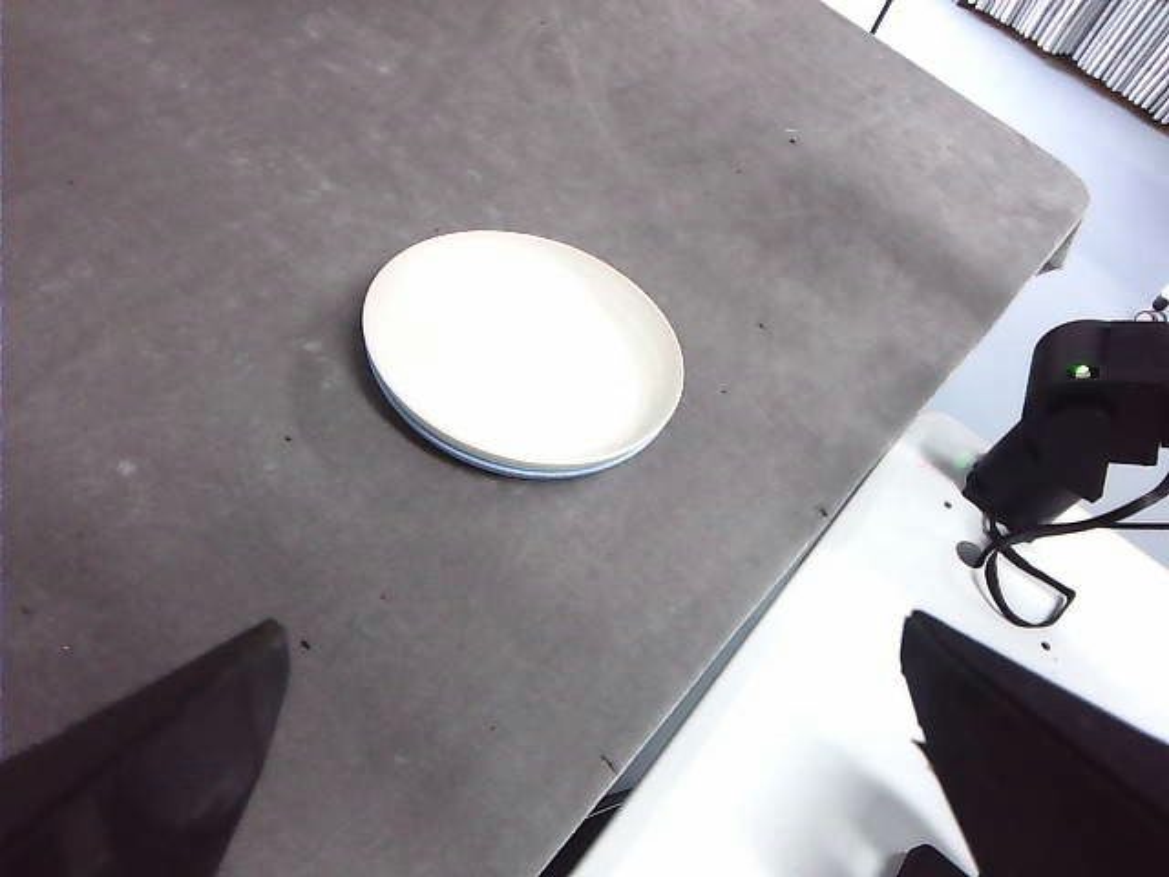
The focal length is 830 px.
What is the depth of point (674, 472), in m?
0.526
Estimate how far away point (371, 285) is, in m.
0.505
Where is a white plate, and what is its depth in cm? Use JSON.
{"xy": [517, 346], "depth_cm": 54.1}
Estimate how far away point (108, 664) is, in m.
0.376
